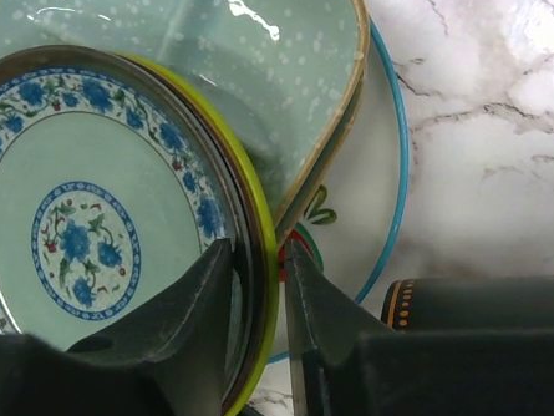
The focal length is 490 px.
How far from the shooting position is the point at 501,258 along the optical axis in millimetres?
205

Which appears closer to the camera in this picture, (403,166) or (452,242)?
(403,166)

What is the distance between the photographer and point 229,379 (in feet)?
0.498

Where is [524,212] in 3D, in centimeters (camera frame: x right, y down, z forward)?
(10.0, 0.2, 19.7)

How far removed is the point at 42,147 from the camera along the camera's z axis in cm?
18.2

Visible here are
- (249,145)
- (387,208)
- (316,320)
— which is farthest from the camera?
(387,208)

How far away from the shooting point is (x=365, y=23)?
141 mm

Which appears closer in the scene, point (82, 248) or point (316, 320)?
point (316, 320)

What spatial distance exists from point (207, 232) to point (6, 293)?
0.335 feet

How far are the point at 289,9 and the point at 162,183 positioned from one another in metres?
0.070

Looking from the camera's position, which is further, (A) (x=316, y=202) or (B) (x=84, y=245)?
(A) (x=316, y=202)

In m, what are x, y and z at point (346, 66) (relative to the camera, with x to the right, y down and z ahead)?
(0.021, -0.043, 0.147)

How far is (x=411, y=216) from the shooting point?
0.213 meters

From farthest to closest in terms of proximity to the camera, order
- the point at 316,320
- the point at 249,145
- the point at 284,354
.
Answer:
the point at 284,354, the point at 249,145, the point at 316,320

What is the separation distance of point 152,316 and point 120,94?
9.6 centimetres

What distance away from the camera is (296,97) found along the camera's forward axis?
0.520 feet

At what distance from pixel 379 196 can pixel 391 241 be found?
2.1 cm

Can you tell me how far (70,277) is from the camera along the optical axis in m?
0.191

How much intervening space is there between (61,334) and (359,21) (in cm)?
16.1

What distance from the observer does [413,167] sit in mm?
207

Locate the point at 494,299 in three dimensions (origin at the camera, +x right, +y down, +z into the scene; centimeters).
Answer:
(7.0, 2.9, 15.7)

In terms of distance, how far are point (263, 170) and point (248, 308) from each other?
4.8 cm

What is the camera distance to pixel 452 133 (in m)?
0.198
